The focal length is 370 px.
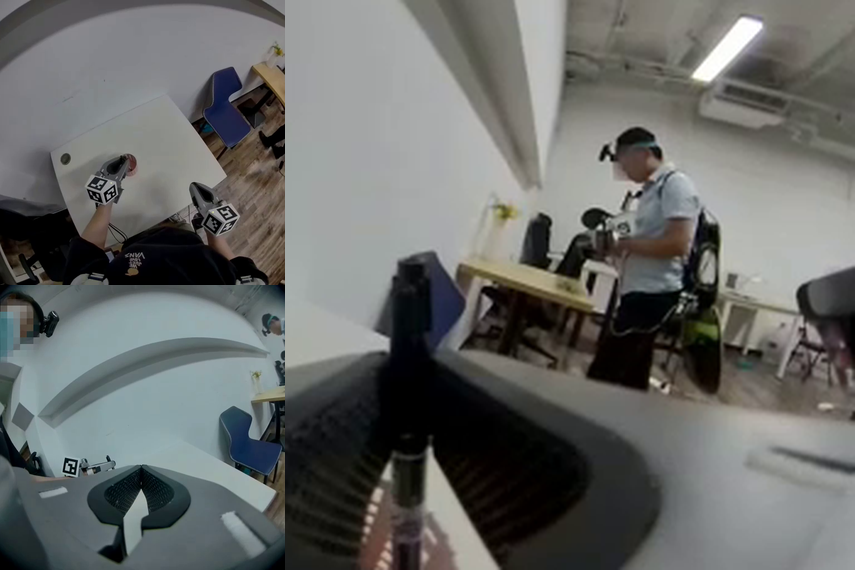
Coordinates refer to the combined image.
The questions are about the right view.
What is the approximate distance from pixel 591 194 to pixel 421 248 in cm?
341.8

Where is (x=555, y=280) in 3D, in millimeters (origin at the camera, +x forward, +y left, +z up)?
(1998, 73, 24)

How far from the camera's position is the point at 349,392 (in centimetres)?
8.2

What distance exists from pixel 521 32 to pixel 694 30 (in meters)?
3.05

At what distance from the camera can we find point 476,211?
1660 millimetres

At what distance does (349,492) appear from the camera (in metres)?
0.09

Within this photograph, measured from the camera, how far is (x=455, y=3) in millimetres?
692

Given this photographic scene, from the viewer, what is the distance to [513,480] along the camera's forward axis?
9.2cm

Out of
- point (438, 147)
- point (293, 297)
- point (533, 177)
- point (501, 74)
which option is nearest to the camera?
point (293, 297)

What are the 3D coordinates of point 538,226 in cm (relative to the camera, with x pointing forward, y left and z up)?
(404.9, 31.9, 61.6)

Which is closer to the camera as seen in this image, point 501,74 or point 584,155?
point 501,74

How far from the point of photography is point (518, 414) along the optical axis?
8.8 centimetres

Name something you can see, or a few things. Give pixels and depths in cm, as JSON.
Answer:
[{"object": "dark marker", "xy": [398, 463], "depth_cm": 10.9}]

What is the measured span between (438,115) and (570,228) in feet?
11.31

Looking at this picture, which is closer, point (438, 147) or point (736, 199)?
point (438, 147)

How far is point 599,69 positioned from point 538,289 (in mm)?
3235

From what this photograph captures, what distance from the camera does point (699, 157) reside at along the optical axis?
14.471 feet

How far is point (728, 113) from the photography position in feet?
13.52
